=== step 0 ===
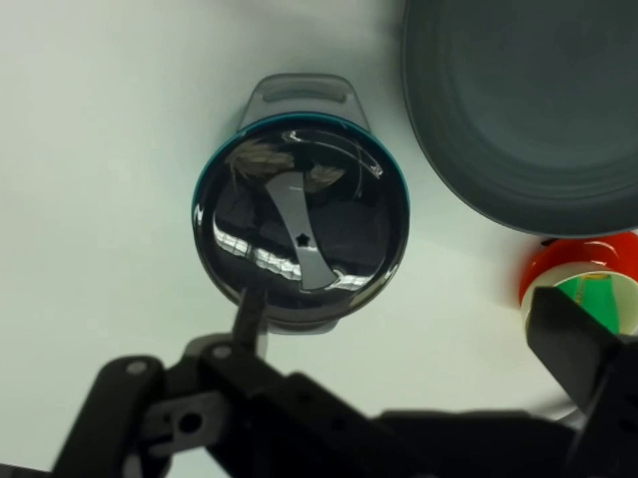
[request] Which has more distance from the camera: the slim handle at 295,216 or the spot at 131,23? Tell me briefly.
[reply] I think the spot at 131,23.
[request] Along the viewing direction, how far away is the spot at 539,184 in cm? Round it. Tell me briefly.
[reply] Depth: 33 cm.
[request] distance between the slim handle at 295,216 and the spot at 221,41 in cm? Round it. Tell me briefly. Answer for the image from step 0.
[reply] roughly 12 cm
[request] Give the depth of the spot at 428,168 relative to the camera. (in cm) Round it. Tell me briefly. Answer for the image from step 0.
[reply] Estimated at 33 cm.
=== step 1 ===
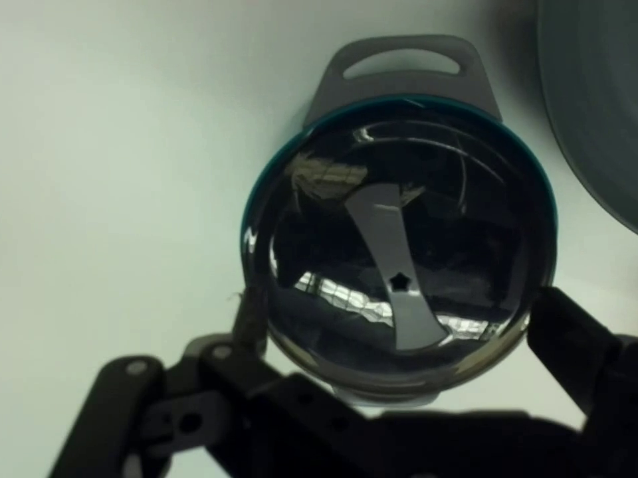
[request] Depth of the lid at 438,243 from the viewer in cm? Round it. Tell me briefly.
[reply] It's 17 cm away.
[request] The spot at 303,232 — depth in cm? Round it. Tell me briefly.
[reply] Somewhere near 17 cm.
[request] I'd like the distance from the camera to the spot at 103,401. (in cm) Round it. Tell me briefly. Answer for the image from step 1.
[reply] Maybe 10 cm.
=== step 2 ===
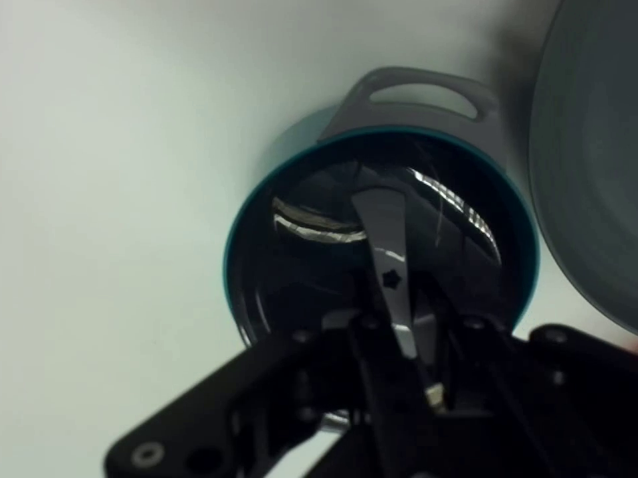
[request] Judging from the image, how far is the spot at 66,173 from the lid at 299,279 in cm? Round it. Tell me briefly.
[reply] Straight line: 14 cm.
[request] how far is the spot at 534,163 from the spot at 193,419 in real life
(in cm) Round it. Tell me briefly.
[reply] Best guess: 19 cm.
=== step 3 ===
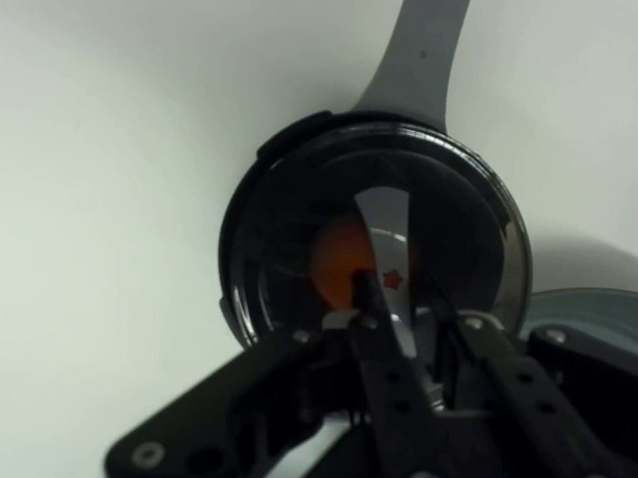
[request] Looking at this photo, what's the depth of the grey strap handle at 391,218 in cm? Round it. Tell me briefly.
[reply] Looks like 18 cm.
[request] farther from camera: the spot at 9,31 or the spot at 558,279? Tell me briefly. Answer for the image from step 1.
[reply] I'd go with the spot at 558,279.
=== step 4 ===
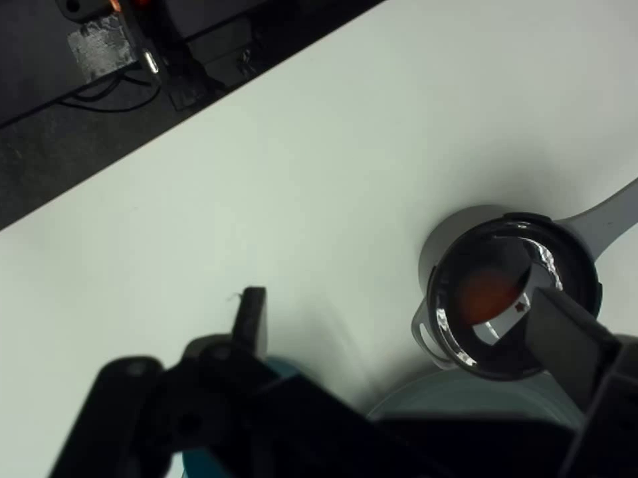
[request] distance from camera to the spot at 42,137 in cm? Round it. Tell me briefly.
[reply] Estimated at 131 cm.
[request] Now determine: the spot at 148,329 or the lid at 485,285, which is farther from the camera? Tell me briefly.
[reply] The farther one is the spot at 148,329.
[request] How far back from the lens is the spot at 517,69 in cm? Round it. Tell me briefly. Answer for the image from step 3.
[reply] Roughly 27 cm.
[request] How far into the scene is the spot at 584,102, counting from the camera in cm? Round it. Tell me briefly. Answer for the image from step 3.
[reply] Close to 28 cm.
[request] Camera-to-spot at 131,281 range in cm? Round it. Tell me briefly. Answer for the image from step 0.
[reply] Roughly 36 cm from the viewpoint.
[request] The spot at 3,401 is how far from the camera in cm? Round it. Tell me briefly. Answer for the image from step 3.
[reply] 27 cm or so.
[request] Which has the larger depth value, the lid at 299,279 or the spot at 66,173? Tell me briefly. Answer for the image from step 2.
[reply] The more distant is the spot at 66,173.
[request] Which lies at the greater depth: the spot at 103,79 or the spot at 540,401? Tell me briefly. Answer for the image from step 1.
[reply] the spot at 540,401
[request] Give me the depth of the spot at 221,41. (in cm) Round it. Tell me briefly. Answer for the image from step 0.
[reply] That's 29 cm.
